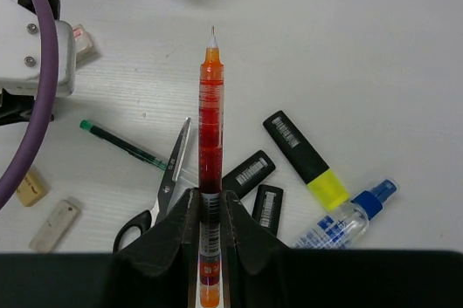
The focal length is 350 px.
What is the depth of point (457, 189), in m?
0.321
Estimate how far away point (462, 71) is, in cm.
34.0
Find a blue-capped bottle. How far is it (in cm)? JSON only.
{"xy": [345, 224], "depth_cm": 29.7}
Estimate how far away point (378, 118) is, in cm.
33.6
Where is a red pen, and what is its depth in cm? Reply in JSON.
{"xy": [210, 90], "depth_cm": 13.2}
